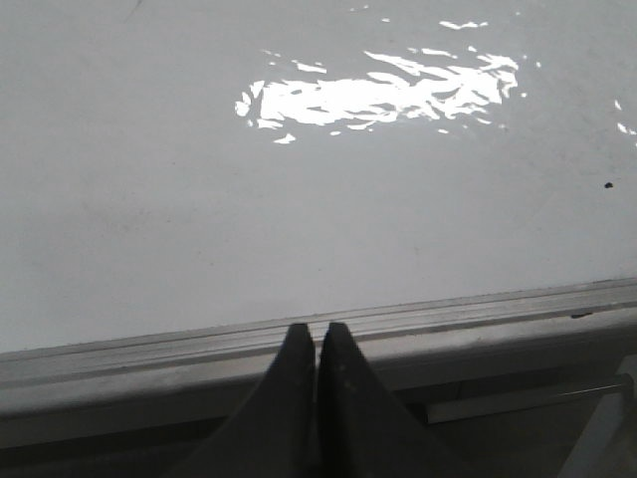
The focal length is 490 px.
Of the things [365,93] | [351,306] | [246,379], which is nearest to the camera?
[246,379]

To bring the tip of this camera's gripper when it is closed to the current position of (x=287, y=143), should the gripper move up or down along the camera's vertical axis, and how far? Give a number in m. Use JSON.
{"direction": "up", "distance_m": 0.064}

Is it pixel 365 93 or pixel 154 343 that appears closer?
pixel 154 343

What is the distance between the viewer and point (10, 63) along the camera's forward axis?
0.189m

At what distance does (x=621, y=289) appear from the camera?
0.207 metres

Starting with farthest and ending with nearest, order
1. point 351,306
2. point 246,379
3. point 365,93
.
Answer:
point 365,93 > point 351,306 > point 246,379

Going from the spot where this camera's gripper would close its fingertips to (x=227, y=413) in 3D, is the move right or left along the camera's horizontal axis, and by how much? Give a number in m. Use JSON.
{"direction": "left", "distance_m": 0.032}

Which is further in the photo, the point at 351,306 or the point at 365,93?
the point at 365,93

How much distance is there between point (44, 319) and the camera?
6.72 inches

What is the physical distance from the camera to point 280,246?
0.194 m

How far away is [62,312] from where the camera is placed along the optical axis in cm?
17.2

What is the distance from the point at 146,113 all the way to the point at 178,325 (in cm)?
8.4

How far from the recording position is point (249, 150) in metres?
0.200

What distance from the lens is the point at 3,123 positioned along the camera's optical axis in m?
0.184

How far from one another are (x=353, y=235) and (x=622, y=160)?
0.417 ft

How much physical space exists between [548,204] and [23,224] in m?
0.209

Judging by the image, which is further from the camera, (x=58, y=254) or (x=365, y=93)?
(x=365, y=93)

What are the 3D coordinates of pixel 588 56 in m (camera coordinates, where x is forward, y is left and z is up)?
(0.228, -0.124, 0.075)

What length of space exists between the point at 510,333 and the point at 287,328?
0.277 ft

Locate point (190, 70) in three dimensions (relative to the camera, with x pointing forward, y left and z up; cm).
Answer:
(20.2, 5.3, 6.1)

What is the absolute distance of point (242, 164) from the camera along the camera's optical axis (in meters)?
0.198

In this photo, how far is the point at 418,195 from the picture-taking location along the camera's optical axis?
209 mm

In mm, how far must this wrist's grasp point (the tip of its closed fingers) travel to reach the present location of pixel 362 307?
76

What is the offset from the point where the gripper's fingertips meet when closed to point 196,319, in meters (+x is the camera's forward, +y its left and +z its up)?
(0.063, 0.044, -0.003)

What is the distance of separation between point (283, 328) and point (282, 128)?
0.081 m

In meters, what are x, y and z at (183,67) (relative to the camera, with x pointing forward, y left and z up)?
(0.202, 0.055, 0.062)

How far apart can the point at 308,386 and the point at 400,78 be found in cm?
16.4
